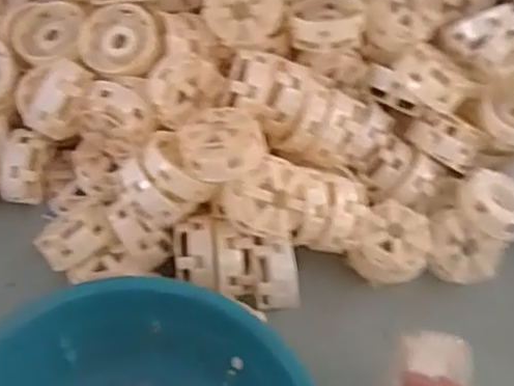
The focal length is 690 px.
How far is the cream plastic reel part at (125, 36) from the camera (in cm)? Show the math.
Endpoints: (77, 40), (162, 40)
Physical size ~ 7.6 cm
Size in the image = 162 - 77 = 85 px
Distance from the camera = focal length * physical size / size in the image = 690 * 7.6 / 85 = 61.7 cm
